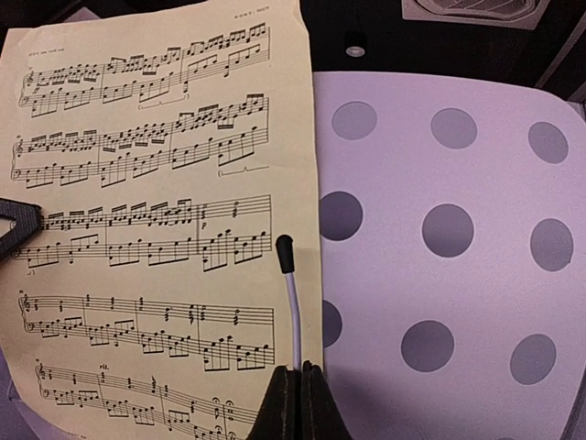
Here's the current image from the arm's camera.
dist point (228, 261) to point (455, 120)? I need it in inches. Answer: Approximately 4.7 in.
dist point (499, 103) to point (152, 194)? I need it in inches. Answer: Approximately 6.9 in.
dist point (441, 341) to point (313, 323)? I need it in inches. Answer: Approximately 2.0 in.
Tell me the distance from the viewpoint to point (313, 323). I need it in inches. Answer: Approximately 4.6 in.
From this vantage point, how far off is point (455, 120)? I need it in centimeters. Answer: Approximately 12.6 cm.
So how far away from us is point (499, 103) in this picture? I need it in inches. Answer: Approximately 4.8 in.
